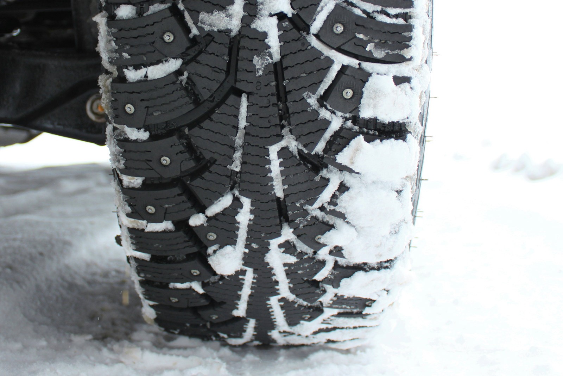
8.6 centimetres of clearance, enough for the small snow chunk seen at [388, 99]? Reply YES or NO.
YES
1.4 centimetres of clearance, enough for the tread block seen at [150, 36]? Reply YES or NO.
NO
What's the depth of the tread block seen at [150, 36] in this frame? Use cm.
39.8 centimetres
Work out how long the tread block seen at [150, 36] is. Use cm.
4.9 centimetres
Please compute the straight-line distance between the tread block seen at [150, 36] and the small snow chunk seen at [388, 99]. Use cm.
16.2 centimetres
